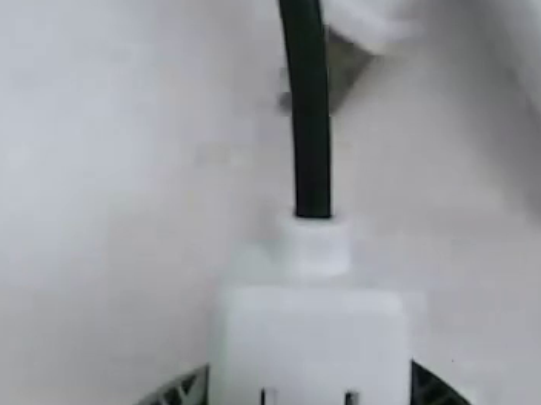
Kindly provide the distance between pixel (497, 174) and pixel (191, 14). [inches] 2.4 inches
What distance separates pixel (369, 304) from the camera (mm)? 100 millimeters
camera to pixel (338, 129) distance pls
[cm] 12.4 centimeters
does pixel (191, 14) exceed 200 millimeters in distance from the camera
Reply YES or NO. NO
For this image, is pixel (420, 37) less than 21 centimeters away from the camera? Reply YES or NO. YES
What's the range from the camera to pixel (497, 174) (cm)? 12.7 centimeters
